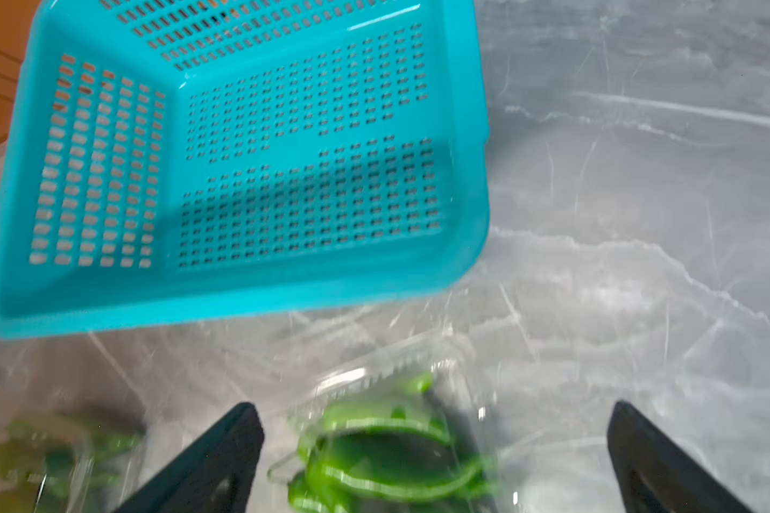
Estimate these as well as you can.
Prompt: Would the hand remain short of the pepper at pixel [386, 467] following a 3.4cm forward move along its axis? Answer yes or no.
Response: yes

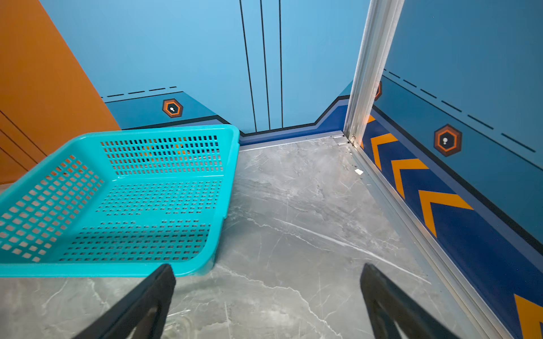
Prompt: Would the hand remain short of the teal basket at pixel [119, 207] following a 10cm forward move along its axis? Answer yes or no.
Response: yes

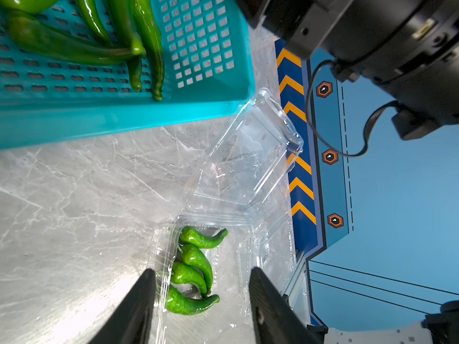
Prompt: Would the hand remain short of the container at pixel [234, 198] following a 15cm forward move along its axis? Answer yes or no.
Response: yes

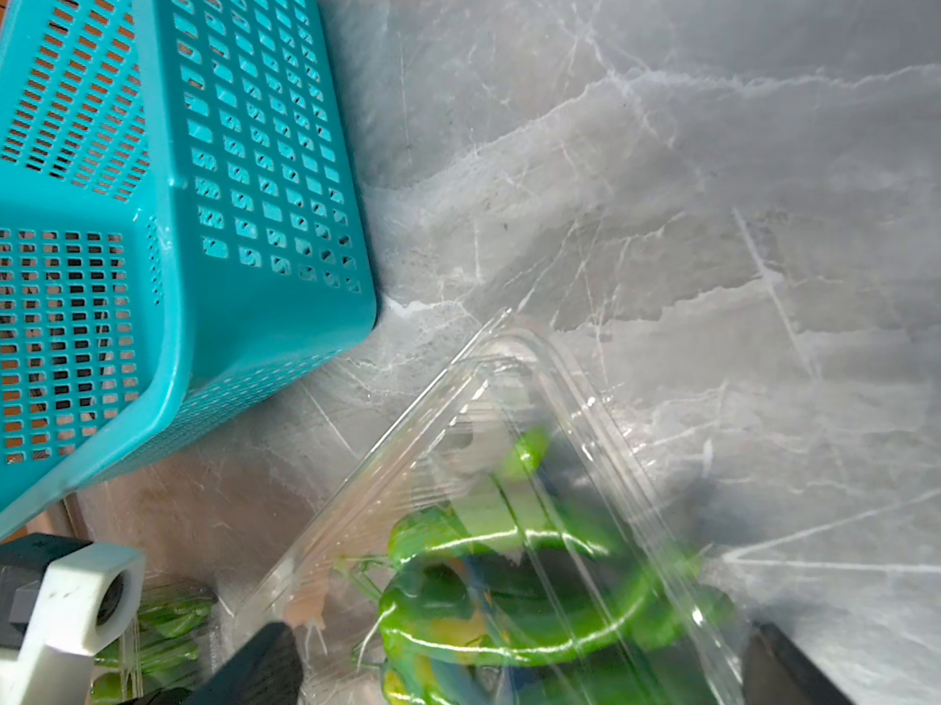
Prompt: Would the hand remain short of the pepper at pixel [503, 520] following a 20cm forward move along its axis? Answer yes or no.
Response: no

